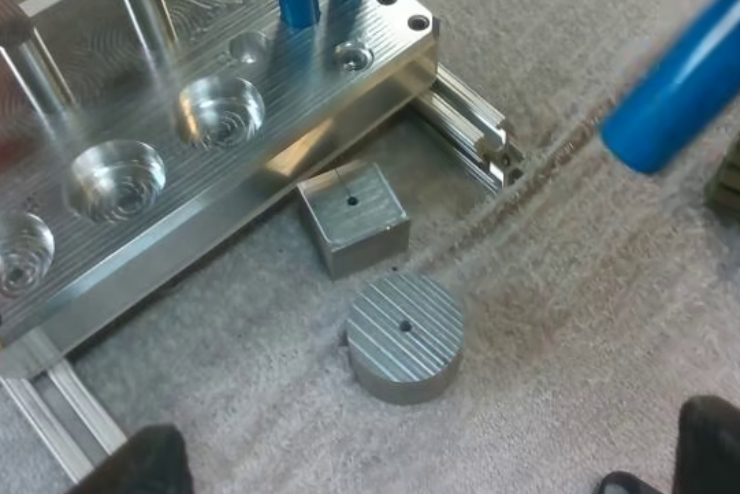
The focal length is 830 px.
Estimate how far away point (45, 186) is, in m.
0.345
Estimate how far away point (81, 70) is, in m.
0.375
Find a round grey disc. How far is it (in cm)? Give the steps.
Position in the image: (404, 322)
Opposite edges: (405, 275), (405, 404)
Span in pixels = 404 − 275 = 129 px
True span ≈ 5.4 cm
Depth = focal length × true span / span in pixels = 830 × 5.4 / 129 = 34.7 cm
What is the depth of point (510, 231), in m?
0.402
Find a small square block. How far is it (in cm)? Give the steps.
Position in the image: (352, 210)
Opposite edges: (335, 170), (376, 261)
Span in pixels = √((376 − 335)² + (261 − 170)²) = 100 px
True span ≈ 4.6 cm
Depth = focal length × true span / span in pixels = 830 × 4.6 / 100 = 38.2 cm
